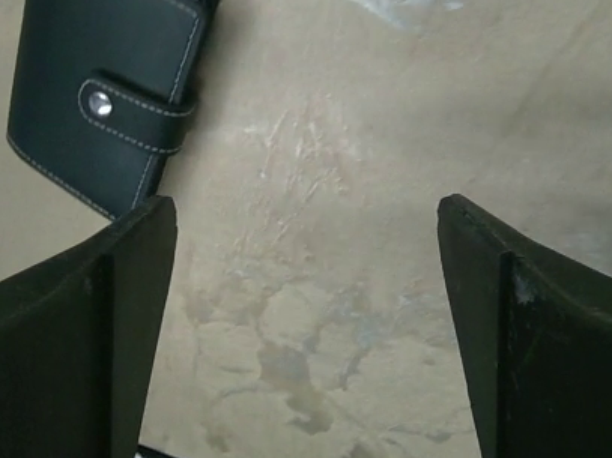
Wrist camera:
distance gripper fingertips→the card holder near (118, 15)? I'd put it at 0.102 meters.
